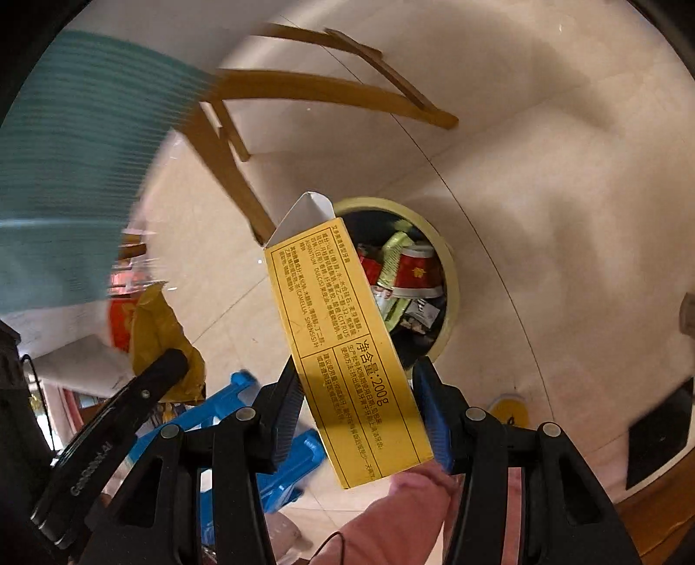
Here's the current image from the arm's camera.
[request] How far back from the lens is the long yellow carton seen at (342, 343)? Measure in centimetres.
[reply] It's about 11.1 cm away.
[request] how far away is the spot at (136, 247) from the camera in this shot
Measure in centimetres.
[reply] Roughly 121.0 cm.
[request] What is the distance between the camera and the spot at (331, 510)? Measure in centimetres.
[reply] I'd estimate 71.5 cm.
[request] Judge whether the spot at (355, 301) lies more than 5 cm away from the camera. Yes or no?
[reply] Yes.
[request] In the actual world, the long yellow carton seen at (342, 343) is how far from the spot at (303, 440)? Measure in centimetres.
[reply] Roughly 71.7 cm.
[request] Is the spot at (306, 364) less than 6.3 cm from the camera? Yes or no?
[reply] No.
